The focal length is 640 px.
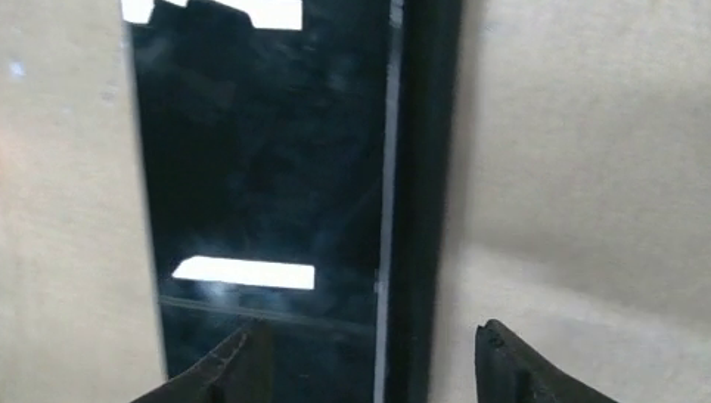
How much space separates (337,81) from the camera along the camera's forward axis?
15.4 centimetres

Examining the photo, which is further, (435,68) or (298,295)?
(298,295)

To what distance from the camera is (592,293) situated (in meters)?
0.16

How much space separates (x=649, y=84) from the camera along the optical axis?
0.446ft

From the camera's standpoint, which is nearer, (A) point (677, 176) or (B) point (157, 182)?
(A) point (677, 176)

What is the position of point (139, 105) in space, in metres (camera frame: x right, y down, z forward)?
(-0.056, -0.024, 0.171)

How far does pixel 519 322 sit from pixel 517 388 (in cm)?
7.2

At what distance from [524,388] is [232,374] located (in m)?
0.05

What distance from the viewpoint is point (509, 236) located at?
0.530ft

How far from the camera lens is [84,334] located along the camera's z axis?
25.9 cm

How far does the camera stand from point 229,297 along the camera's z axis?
0.18 m

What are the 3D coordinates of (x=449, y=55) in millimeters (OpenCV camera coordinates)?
(21, -33, 148)

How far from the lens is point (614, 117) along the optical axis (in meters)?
0.14

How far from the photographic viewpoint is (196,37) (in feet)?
0.53

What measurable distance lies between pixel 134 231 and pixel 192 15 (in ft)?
0.30

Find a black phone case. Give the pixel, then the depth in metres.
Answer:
(429, 124), 0.151 metres

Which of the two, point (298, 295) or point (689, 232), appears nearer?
point (689, 232)

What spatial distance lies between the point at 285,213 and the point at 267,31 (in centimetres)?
4.5
